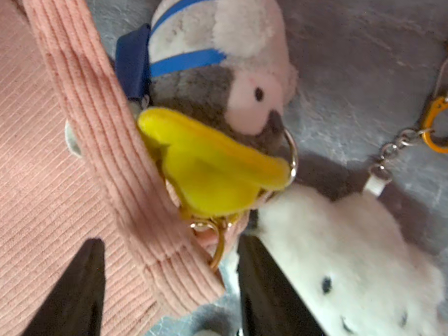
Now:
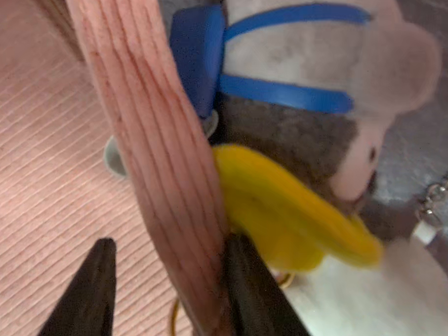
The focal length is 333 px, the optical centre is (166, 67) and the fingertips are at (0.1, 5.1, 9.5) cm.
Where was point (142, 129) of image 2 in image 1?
[80, 104]
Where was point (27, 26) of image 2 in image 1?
[23, 42]
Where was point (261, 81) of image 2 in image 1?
[164, 60]
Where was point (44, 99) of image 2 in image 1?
[41, 95]
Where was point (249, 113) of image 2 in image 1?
[162, 85]
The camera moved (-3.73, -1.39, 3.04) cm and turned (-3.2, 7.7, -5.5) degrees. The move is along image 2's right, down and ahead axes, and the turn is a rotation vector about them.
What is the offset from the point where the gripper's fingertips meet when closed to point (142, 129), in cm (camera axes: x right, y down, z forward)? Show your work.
Match in image 1: (80, 104)
Lens distortion: small
With the camera's turn undone = (80, 104) rotated by (3.2, -7.7, 5.5) degrees = (28, 76)
Parallax in x = 28 - 142 = -114 px
Pixels from centre = 28 - 166 = -138 px
Depth = (focal length * move right - pixels from centre * move ahead) / parallax = (333 * (-3.73) - (-138) * 3.04) / (-114) = (-1242.09 - (-419.52)) / (-114) = -822.57 / (-114) = 7.2 cm
Right of the camera = (x - centre x) * depth / focal length = (142 - 166) * 7.2 / 333 = -0.5 cm
Down from the camera = (y - centre y) * depth / focal length = (129 - 67) * 7.2 / 333 = 1.3 cm
From the fingertips = (right, down, depth) - fingertips = (-0.5, 1.3, 7.2) - (0.1, 5.1, 9.5) = (-0.6, -3.8, -2.3) cm
Between the fingers? no
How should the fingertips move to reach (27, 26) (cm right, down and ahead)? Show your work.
Match in image 1: (23, 42)
Lens distortion: small
With the camera's turn undone = (23, 42) rotated by (3.2, -7.7, 5.5) degrees = (-31, 4)
Parallax in x = -31 - 27 = -58 px
Pixels from centre = -31 - 166 = -197 px
Depth = (focal length * move right - pixels from centre * move ahead) / parallax = (333 * (-3.73) - (-197) * 3.04) / (-58) = (-1242.09 - (-598.88)) / (-58) = -643.21 / (-58) = 11.1 cm
Right of the camera = (x - centre x) * depth / focal length = (27 - 166) * 11.1 / 333 = -4.6 cm
Down from the camera = (y - centre y) * depth / focal length = (26 - 67) * 11.1 / 333 = -1.4 cm
From the fingertips = (right, down, depth) - fingertips = (-4.6, -1.4, 11.1) - (0.1, 5.1, 9.5) = (-4.7, -6.5, 1.6) cm
Between the fingers? no
